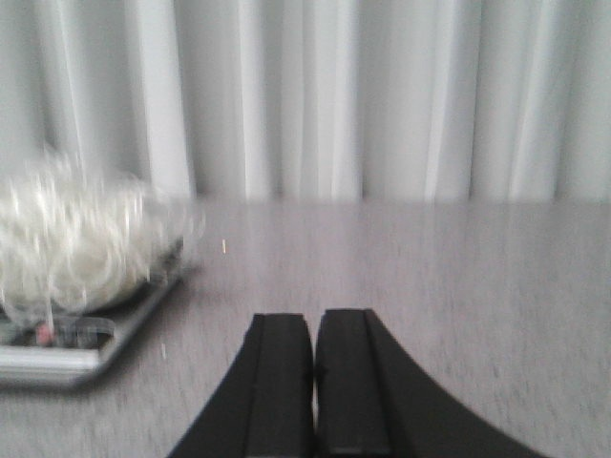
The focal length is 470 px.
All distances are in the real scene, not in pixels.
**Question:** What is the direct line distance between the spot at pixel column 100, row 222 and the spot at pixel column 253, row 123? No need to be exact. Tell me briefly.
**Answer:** 41 centimetres

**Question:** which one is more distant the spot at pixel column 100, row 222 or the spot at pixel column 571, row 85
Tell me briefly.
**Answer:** The spot at pixel column 571, row 85.

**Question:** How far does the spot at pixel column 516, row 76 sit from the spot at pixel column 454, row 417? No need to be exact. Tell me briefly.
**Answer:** About 70 centimetres.

